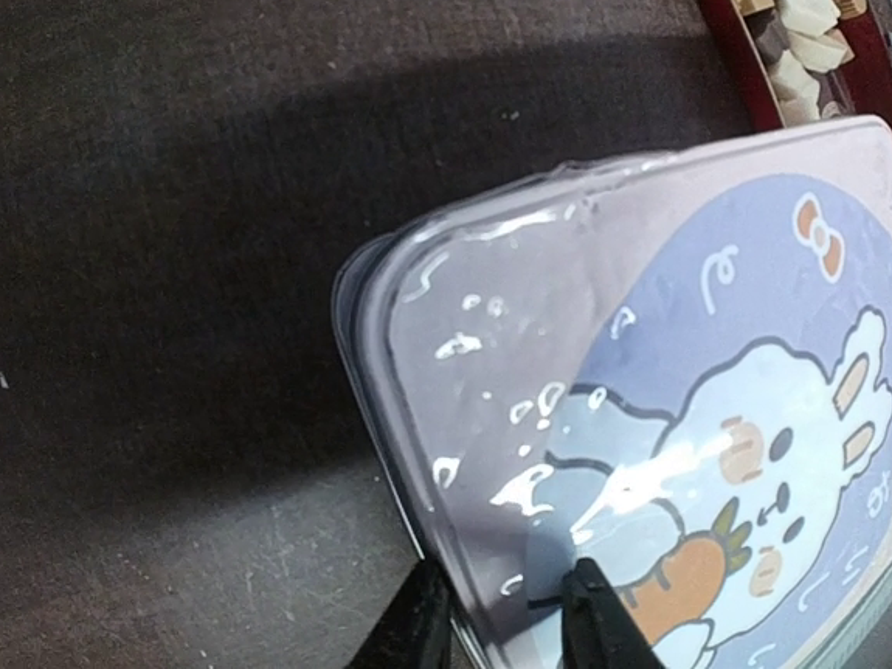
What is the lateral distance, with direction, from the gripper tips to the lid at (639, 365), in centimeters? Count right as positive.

2.4

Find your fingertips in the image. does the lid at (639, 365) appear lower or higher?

higher

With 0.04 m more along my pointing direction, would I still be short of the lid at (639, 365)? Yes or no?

no

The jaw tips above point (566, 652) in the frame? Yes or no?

yes

